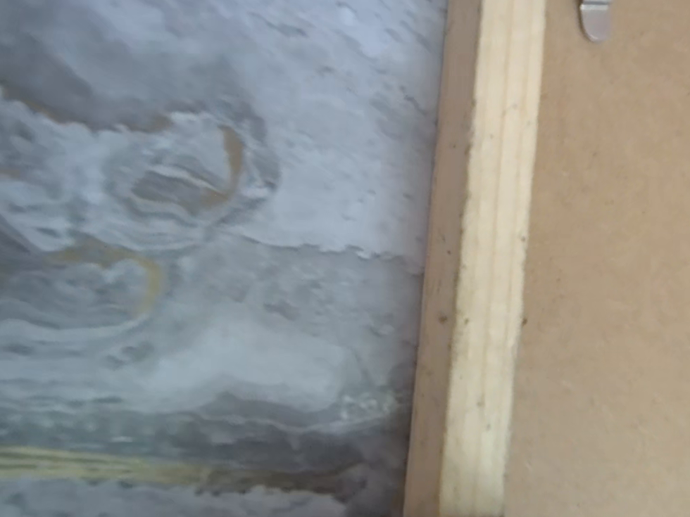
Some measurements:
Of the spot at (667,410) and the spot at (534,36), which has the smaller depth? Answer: I'd say the spot at (534,36).
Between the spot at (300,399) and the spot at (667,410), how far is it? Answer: Looks like 3.7 in.
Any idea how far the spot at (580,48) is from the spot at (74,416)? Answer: roughly 5.1 in
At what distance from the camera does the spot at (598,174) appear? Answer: That's 4.3 in.
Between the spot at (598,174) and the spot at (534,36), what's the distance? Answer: The distance is about 1.6 in.
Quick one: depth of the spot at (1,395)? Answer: Roughly 3.7 in.
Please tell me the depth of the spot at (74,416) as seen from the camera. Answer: 3.7 in.
